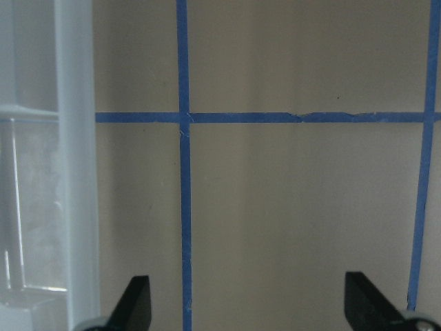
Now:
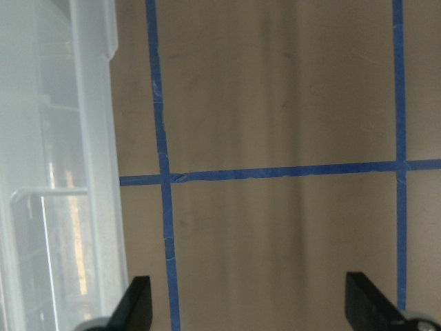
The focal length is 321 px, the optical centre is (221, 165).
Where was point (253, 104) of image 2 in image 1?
[34, 46]
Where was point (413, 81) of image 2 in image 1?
[196, 30]
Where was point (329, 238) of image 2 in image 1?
[115, 188]
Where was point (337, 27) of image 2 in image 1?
out of view
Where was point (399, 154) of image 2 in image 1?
[182, 105]
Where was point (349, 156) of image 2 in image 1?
[132, 106]
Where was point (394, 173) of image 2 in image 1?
[177, 125]
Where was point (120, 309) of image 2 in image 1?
on the gripper
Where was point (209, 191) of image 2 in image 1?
out of view
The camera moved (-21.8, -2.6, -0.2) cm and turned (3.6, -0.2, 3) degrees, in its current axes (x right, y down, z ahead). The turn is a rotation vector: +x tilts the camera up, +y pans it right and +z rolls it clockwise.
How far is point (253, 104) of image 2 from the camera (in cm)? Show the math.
Match in image 1: (34, 46)
Lens distortion: small
Corrected for the turn = (34, 46) rotated by (-3.6, 0.2, -3) degrees = (34, 78)
Parallax in x = 34 - 253 = -219 px
Pixels from centre = 34 - 221 = -187 px
Depth = (focal length · move right - pixels from centre · move ahead) / parallax = (321 · (-21.8) - (-187) · (-0.2)) / (-219) = (-6997.8 - 37.4) / (-219) = -7035.2 / (-219) = 32.1 cm
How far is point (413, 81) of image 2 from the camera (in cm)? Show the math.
Match in image 1: (196, 30)
Lens distortion: small
Corrected for the turn = (196, 30) rotated by (-3.6, 0.2, -3) degrees = (191, 55)
Parallax in x = 191 - 413 = -222 px
Pixels from centre = 191 - 221 = -30 px
Depth = (focal length · move right - pixels from centre · move ahead) / parallax = (321 · (-21.8) - (-30) · (-0.2)) / (-222) = (-6997.8 - 6) / (-222) = -7003.8 / (-222) = 31.5 cm
